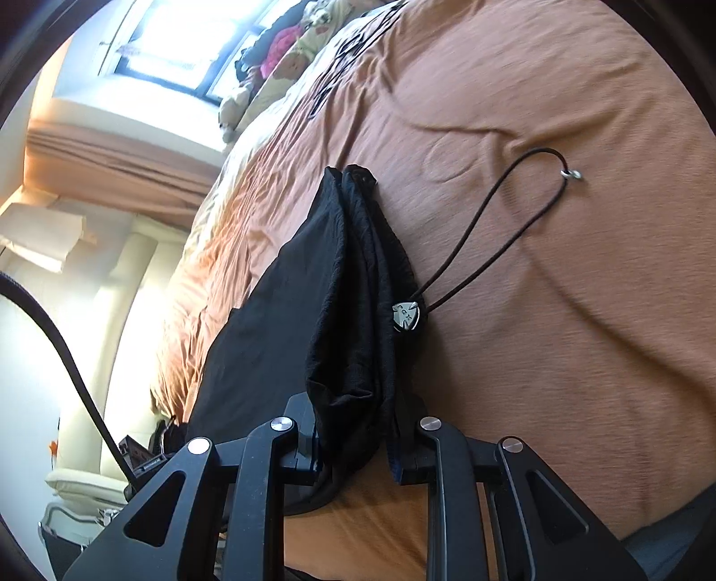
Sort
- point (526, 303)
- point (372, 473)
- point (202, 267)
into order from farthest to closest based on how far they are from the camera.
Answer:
point (202, 267) > point (372, 473) > point (526, 303)

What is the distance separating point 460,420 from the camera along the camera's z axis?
0.118 m

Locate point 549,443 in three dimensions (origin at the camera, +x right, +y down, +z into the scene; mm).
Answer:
(76, 55, 80)

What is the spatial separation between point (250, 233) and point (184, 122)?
1575 millimetres

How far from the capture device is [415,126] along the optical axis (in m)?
0.202

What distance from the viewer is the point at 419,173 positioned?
0.614 feet

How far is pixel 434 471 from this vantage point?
6.5cm

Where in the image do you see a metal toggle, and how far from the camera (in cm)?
(406, 315), 13.0 cm

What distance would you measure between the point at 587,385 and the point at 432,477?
0.068 meters

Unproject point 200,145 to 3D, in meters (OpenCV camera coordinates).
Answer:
(-0.919, -0.939, 1.318)

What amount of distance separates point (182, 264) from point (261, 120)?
30.35 inches

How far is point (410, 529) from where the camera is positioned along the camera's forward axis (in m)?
0.115

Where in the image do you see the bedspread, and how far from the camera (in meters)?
(560, 335), 0.091 meters

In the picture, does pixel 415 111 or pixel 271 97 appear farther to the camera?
pixel 271 97

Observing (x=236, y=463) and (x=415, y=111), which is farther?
(x=415, y=111)

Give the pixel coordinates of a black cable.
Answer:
[58, 340]

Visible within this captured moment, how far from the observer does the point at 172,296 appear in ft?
3.457

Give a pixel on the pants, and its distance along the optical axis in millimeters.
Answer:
(345, 322), 127 millimeters

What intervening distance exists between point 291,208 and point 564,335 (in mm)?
369

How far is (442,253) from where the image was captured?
155 mm

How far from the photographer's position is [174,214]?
1.499 m
